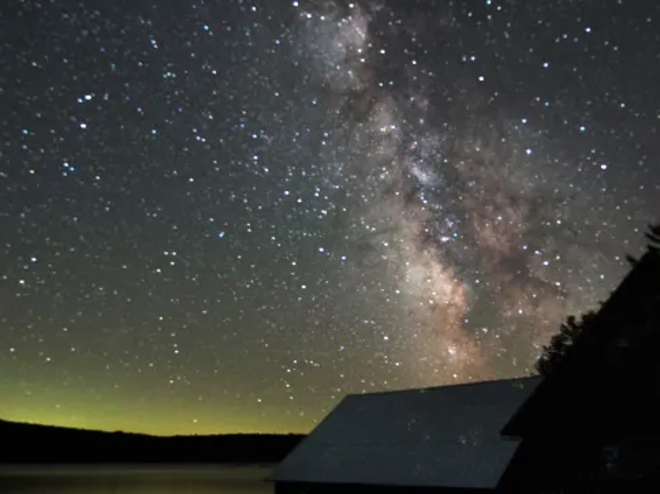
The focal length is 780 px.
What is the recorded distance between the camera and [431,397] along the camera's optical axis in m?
34.0

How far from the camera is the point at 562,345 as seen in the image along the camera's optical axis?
65.0 metres

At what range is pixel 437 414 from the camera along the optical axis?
31532mm

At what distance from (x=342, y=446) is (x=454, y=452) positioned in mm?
7236

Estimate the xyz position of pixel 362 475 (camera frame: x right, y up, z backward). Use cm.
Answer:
(128, -888, -2969)

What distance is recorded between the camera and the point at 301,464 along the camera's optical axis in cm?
3360

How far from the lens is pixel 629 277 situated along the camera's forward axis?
22.6 m

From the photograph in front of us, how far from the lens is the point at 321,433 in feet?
118

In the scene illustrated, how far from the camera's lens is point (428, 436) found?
2976 cm

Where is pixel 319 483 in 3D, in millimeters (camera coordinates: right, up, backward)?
(-438, -9741, -31487)

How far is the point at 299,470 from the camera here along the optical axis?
33154 mm

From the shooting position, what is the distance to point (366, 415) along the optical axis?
35.5 m

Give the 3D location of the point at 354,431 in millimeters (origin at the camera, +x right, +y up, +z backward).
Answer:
(1101, -8242, -34149)
